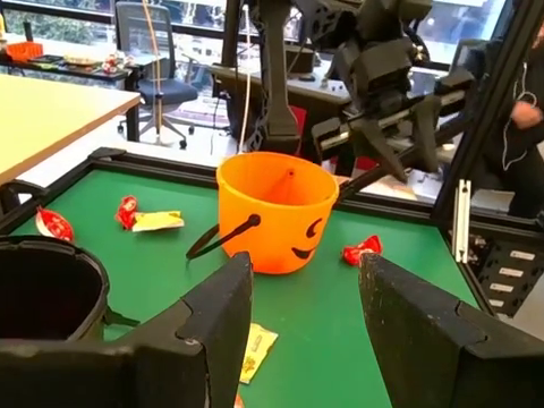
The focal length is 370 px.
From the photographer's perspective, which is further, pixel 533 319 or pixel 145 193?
pixel 533 319

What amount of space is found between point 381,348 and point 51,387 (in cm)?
7.3

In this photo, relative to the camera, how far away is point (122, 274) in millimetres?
495

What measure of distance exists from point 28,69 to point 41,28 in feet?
5.975

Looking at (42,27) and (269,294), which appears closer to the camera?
(269,294)

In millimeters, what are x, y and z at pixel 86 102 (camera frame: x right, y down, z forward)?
(-546, -299, 1061)

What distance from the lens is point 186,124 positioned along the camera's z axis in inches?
131.21

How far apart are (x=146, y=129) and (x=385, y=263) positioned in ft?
10.078

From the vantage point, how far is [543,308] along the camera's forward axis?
6.117 feet

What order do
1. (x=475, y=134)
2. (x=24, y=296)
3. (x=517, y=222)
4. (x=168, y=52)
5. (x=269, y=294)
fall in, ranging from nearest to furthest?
1. (x=24, y=296)
2. (x=269, y=294)
3. (x=475, y=134)
4. (x=517, y=222)
5. (x=168, y=52)

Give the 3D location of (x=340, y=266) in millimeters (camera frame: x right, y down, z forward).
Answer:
(109, 100, 587)

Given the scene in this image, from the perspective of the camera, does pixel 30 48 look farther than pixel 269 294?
Yes

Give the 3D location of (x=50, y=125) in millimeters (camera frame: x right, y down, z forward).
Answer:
(-538, -191, 870)

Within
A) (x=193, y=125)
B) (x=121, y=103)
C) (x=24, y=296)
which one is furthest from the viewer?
(x=193, y=125)

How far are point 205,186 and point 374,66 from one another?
0.458m

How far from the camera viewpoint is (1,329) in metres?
0.359

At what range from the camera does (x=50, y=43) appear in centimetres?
213.2

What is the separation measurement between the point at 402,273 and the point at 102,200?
0.655 m

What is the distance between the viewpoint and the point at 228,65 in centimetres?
118.1

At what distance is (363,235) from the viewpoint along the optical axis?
68.0 centimetres

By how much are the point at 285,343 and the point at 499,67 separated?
547 mm

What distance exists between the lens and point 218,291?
78 mm

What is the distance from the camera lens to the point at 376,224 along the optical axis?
717 millimetres
